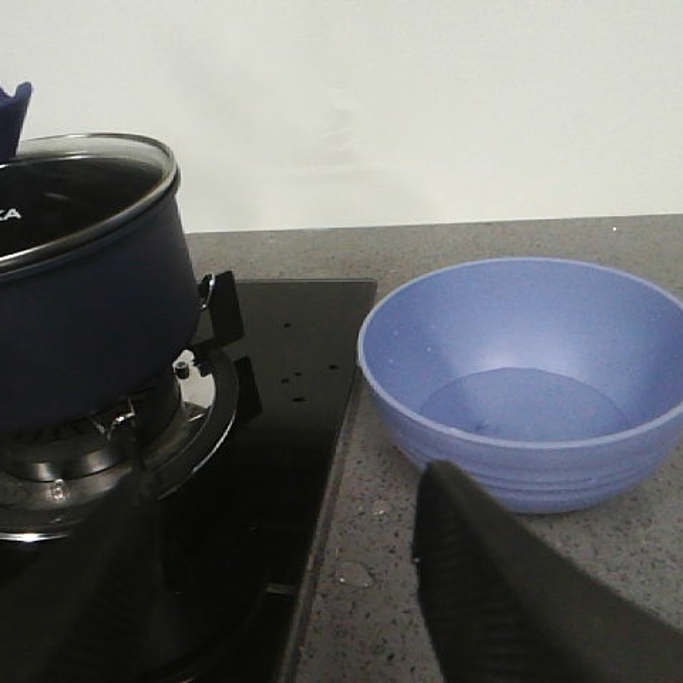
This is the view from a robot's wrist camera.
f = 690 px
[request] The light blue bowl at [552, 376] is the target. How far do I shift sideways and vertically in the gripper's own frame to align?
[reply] 14.4 cm right, then 8.8 cm down
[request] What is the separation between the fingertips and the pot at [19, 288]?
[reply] About 20.0 cm
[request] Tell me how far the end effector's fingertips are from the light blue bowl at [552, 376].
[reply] About 29.8 cm
